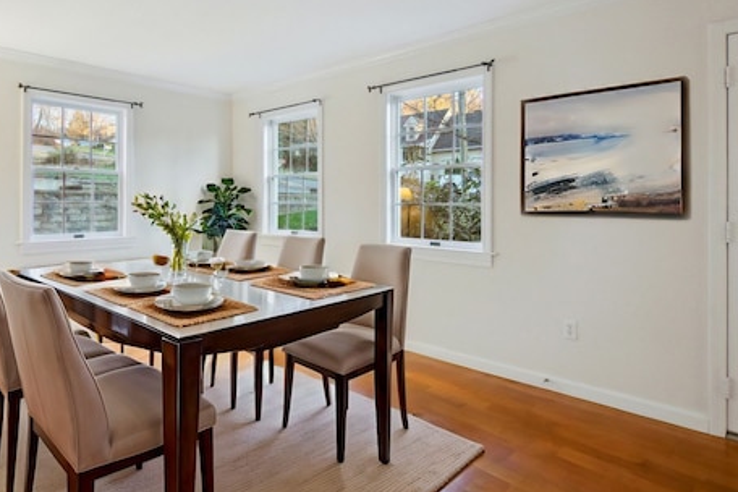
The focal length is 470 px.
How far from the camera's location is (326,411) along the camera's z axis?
9.32 ft

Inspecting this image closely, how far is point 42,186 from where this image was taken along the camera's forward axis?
3808 mm

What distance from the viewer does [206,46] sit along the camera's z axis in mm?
3557

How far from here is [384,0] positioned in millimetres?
2868

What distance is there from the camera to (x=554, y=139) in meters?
3.16

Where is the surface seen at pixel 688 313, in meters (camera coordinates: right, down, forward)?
(1.74, 0.35, 2.87)

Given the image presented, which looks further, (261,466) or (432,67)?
(432,67)

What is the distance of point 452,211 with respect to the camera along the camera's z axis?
12.4 ft

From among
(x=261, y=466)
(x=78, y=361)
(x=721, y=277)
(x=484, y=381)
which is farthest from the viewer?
(x=484, y=381)

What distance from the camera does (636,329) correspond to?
9.93 ft

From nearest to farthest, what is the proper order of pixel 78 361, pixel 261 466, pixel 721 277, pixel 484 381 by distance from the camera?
pixel 78 361 → pixel 261 466 → pixel 721 277 → pixel 484 381

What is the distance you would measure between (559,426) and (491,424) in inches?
14.5

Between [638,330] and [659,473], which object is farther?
[638,330]

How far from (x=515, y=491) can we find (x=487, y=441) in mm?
422

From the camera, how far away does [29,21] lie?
2877 mm

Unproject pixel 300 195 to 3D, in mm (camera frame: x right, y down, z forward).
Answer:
(-732, -535, 4797)

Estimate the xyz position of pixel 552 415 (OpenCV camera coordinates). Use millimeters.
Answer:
(1041, 969, 2977)

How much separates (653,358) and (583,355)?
36cm

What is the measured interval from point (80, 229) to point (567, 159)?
4.09m

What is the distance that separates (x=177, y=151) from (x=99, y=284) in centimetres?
287

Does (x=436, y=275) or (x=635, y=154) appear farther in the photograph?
(x=436, y=275)

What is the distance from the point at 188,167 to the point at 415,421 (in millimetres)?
3535

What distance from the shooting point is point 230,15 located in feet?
9.83
